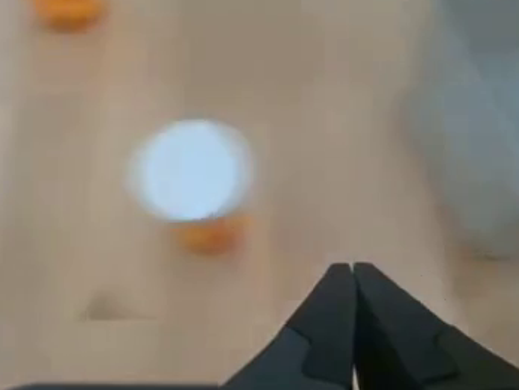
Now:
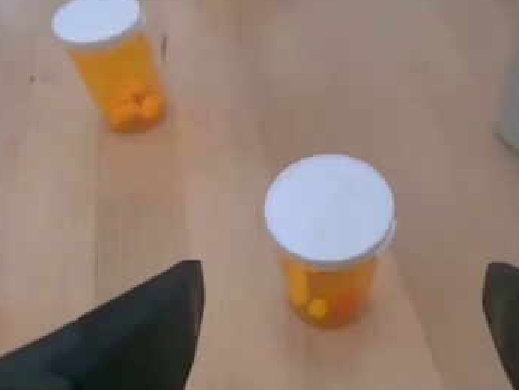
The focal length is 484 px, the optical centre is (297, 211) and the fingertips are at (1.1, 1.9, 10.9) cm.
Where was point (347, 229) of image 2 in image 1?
[197, 195]
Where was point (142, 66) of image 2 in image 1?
out of view
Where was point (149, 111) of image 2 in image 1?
[79, 13]
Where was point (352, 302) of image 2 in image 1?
[217, 241]
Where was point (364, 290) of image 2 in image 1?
[232, 233]
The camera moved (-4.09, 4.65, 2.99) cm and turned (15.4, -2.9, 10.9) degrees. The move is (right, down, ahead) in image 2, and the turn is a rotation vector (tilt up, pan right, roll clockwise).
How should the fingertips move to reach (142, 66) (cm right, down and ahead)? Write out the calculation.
Same point in image 1: out of view, so can't triangulate
Depth ≈ 26.6 cm
Right of the camera = (x - centre x) × depth / focal length = (142 - 297) × 26.6 / 484 = -8.5 cm
Down from the camera = (y - centre y) × depth / focal length = (66 - 211) × 26.6 / 484 = -8.0 cm
From the fingertips = (right, down, depth) - fingertips = (-8.5, -8.0, 26.6) - (1.1, 1.9, 10.9) = (-9.6, -9.9, 15.7) cm
Is that point where the fingertips would close? no
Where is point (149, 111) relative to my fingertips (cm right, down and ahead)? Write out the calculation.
Same point in image 1: (79, 13)
Lens distortion: small
With the camera's turn undone = (79, 13) rotated by (-15.4, 2.9, -10.9) degrees = (100, 193)
Shift in y = 193 - 111 = 82 px
Pixels from centre = 193 - 211 = -18 px
Depth = (focal length × move down - pixels from centre × move ahead) / shift = (484 × 4.65 - (-18) × 2.99) / 82 = (2250.6 - (-53.82)) / 82 = 2304.42 / 82 = 28.1 cm
Right of the camera = (x - centre x) × depth / focal length = (149 - 297) × 28.1 / 484 = -8.6 cm
Down from the camera = (y - centre y) × depth / focal length = (111 - 211) × 28.1 / 484 = -5.8 cm
From the fingertips = (right, down, depth) - fingertips = (-8.6, -5.8, 28.1) - (1.1, 1.9, 10.9) = (-9.7, -7.7, 17.2) cm
Is that point where the fingertips would close? no
